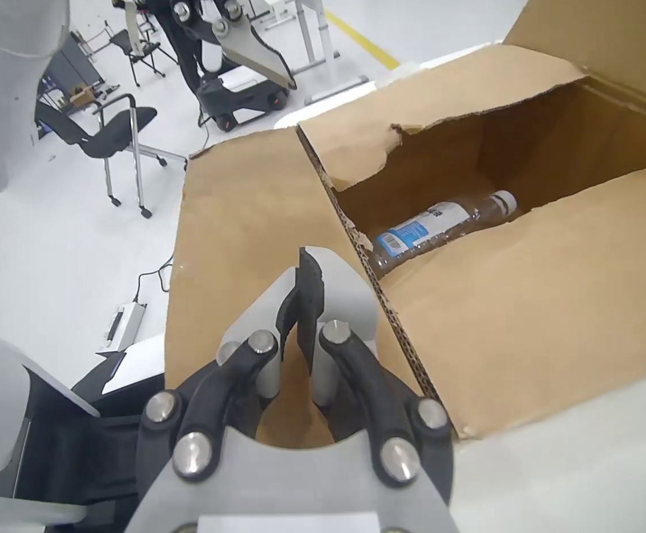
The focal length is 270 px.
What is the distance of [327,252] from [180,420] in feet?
0.25

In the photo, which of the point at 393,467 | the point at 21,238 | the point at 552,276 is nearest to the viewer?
the point at 393,467

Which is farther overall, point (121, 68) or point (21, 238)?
point (121, 68)

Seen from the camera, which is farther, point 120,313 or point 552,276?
point 120,313

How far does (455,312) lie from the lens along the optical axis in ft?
0.47

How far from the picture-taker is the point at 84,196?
1.98 metres

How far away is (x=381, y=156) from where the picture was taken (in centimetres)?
22.2

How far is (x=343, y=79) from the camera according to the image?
6.782 ft

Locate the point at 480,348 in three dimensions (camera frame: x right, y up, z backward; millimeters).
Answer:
(72, -38, -128)

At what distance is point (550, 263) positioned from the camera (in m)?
0.15

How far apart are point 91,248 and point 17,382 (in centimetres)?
166.9

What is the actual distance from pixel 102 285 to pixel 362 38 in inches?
112.67

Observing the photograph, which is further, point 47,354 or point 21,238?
point 21,238

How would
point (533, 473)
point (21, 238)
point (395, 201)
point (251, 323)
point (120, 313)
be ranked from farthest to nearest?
1. point (21, 238)
2. point (120, 313)
3. point (395, 201)
4. point (533, 473)
5. point (251, 323)

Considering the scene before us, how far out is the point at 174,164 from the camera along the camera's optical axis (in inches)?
76.28

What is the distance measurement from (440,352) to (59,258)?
90.36 inches

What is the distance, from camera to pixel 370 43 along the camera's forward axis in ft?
7.65

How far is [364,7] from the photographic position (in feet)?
9.62

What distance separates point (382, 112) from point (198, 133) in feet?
7.87

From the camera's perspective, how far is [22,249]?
1.75 meters

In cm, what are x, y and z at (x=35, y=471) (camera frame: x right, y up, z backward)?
(-48.8, -35.1, -38.4)

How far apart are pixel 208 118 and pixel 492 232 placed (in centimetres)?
266.5

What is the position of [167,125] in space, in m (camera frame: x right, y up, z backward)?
(-1.454, 1.300, -2.414)
